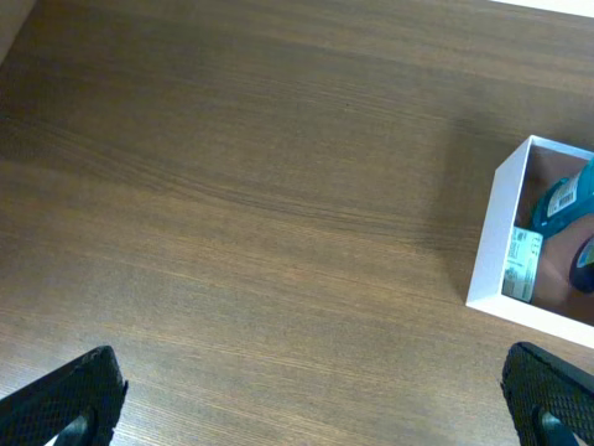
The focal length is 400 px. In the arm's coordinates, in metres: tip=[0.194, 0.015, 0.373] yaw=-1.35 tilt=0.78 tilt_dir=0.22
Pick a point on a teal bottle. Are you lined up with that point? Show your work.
Teal bottle: at (587, 192)
Where the gripper would land if lowered vertically: (317, 360)
Error right in the image ≈ 0.272 m
Error up in the image ≈ 0.163 m
Image right, in the arm's axes = (cos(yaw), sin(yaw)) = (cos(-1.35), sin(-1.35)) = (0.219, -0.976)
Image up, in the arm's axes = (-sin(yaw), cos(yaw)) = (0.976, 0.219)
Move = error right × image right + error up × image up = 0.272 × (0.219, -0.976) + 0.163 × (0.976, 0.219) = (0.219, -0.230) m
Goal = tip + move = (0.194, 0.015) + (0.219, -0.230) = (0.413, -0.215) m
Distance to move = √(0.219² + (-0.230)²) = 0.318 m
Lined up (within 0.02 m)? 0.318 ≥ 0.02, so no
